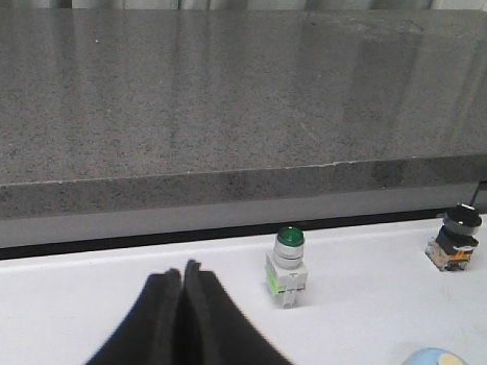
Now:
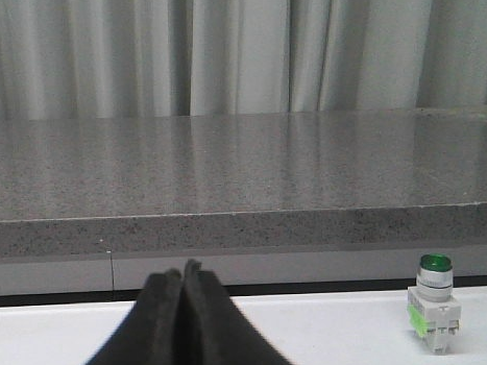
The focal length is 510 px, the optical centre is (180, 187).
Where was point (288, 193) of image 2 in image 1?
[167, 148]
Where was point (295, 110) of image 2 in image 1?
[186, 7]
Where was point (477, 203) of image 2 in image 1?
[335, 163]
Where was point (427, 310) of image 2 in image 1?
[279, 277]
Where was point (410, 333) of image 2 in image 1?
[265, 285]
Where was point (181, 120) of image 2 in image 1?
[62, 16]
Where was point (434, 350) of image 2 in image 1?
[283, 305]
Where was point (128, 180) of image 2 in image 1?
out of view
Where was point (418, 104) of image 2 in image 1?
[308, 2]
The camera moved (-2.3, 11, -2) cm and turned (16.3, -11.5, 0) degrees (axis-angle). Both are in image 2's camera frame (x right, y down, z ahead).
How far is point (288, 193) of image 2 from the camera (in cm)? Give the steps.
Same point in image 1: (167, 148)
Lens distortion: small
Without the rotation = (167, 148) rotated by (-16.3, 11.5, 0) degrees = (272, 296)
Disparity in y = 296 - 193 = 103 px
Pixels from centre = 296 - 187 = 109 px
Depth = (focal length × move down - pixels from centre × move ahead) / disparity = (510 × 11 - 109 × (-2)) / 103 = (5610 - (-218)) / 103 = 5828 / 103 = 56.6 cm
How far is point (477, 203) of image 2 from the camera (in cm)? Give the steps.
Same point in image 1: (335, 163)
Lens distortion: small
Without the rotation = (335, 163) rotated by (-16.3, 11.5, 0) degrees = (463, 315)
Disparity in y = 315 - 203 = 112 px
Pixels from centre = 315 - 187 = 128 px
Depth = (focal length × move down - pixels from centre × move ahead) / disparity = (510 × 11 - 128 × (-2)) / 112 = (5610 - (-256)) / 112 = 5866 / 112 = 52.4 cm
